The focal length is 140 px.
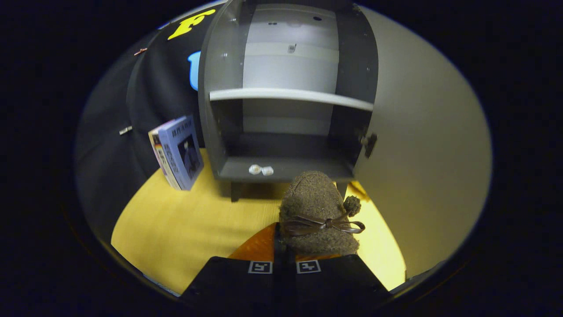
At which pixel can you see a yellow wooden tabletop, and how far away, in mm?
(184, 229), 277 mm

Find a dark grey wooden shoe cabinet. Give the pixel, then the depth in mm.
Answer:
[206, 110], 212 mm

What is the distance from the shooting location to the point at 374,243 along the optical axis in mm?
265

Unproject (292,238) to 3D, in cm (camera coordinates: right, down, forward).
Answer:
(0.6, 6.8, 10.0)

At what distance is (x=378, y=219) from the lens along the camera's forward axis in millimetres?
335

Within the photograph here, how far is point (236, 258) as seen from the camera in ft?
0.238

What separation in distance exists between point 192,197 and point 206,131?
28.6 cm

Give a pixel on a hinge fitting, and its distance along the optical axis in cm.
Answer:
[368,143], 27.3 cm

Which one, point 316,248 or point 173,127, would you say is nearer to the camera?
point 316,248

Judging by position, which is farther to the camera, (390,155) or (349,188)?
(349,188)

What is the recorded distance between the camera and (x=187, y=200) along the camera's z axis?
0.372 m

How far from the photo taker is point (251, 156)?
0.392 m

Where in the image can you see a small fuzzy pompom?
[352,205]

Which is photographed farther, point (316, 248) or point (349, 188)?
point (349, 188)

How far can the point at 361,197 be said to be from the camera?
1.387 ft

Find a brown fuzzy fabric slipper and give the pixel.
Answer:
(315, 211)

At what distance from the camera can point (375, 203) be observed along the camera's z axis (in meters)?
0.238

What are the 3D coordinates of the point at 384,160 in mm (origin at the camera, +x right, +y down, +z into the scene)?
(185, -9, 223)

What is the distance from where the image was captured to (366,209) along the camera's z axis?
373 mm

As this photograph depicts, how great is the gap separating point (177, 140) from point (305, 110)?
462 millimetres

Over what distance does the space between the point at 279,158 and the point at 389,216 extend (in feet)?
1.013

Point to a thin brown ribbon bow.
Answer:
(326, 225)

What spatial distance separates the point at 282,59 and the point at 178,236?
69.9 centimetres
